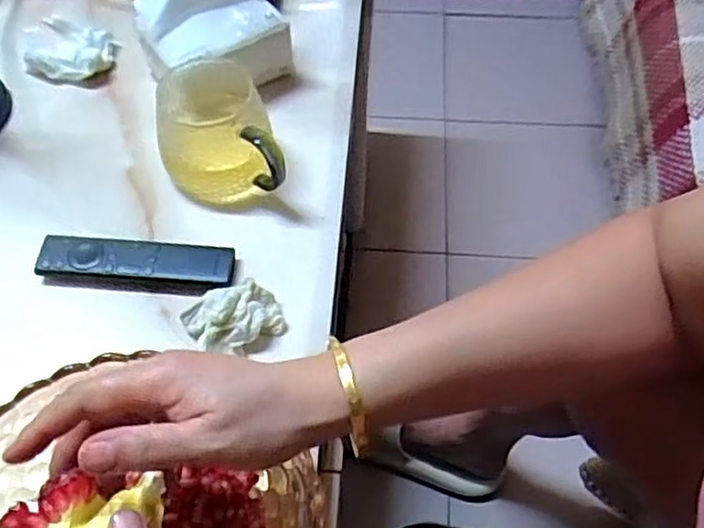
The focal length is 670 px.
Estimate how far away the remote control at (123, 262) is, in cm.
54.7
